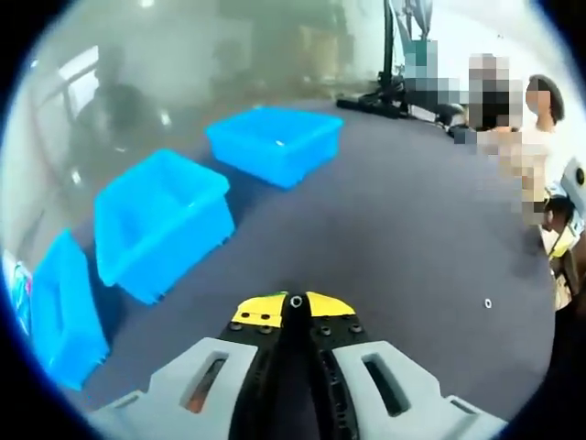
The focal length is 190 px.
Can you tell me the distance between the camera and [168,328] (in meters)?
0.097

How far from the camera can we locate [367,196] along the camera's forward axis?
0.196 meters

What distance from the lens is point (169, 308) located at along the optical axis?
0.359 ft

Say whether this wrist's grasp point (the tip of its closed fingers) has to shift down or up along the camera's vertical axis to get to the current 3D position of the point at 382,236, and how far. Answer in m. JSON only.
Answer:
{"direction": "up", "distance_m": 0.030}

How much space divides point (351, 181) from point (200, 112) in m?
0.365

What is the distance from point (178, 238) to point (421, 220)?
0.702 ft

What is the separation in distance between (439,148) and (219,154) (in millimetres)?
404

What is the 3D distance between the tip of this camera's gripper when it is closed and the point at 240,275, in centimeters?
4.2

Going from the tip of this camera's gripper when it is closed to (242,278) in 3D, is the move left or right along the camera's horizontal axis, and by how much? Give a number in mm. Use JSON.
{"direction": "left", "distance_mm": 39}

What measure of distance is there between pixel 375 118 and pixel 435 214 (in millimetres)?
349

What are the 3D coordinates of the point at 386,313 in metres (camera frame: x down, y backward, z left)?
(0.067, -0.107, -0.058)

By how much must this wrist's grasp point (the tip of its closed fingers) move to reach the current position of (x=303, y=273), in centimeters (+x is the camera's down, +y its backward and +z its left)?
(-0.7, -1.0, -0.6)

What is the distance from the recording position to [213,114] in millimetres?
383

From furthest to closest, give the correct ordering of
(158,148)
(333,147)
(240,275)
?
1. (158,148)
2. (333,147)
3. (240,275)

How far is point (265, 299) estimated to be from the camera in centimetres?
9.2

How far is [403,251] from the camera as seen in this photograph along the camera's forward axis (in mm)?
142

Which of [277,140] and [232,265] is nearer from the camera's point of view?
[232,265]

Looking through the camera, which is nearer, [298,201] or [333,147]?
[298,201]

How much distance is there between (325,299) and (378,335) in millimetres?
47

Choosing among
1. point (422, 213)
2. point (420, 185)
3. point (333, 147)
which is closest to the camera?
point (422, 213)

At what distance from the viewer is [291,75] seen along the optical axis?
50.1cm

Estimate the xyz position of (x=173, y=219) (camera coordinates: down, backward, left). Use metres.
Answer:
(0.005, -0.110, 0.083)

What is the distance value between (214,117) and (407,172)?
16.50 inches

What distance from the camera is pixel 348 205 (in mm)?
186

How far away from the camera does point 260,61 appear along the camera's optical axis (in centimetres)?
39.6

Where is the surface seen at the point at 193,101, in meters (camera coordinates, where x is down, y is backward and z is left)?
(-0.241, -0.325, 0.229)

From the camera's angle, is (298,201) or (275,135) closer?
(298,201)
